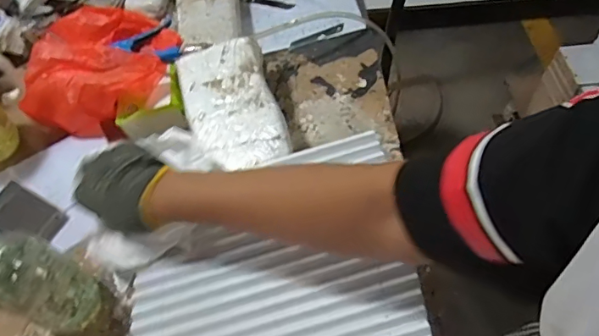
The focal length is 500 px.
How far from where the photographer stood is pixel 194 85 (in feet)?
2.227

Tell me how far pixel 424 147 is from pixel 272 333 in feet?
3.971

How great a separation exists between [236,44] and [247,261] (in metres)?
0.326

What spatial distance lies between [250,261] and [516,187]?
32.8cm

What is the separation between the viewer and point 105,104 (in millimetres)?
718

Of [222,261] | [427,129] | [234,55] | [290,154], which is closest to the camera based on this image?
[222,261]

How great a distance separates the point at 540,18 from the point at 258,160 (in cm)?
162.8

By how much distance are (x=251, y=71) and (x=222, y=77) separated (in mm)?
40

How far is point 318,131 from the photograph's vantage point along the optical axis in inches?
28.72

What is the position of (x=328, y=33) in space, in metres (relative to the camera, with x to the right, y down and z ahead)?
(0.049, -0.228, 0.831)

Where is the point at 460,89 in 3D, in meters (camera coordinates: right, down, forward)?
(0.545, -0.268, 1.674)

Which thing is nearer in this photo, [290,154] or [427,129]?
[290,154]

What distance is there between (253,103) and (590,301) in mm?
465

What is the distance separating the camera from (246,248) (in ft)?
1.758

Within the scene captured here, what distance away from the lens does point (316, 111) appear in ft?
2.446

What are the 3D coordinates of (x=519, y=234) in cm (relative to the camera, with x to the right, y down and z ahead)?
(12.4, 3.7, 28.2)

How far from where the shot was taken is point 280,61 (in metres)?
0.810

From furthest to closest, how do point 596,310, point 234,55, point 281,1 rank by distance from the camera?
point 281,1, point 234,55, point 596,310

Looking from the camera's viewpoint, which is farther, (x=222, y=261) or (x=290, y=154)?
(x=290, y=154)

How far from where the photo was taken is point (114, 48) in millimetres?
752

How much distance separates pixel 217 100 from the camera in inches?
25.86

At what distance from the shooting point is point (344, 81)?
0.764 meters

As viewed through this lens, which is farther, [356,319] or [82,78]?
[82,78]
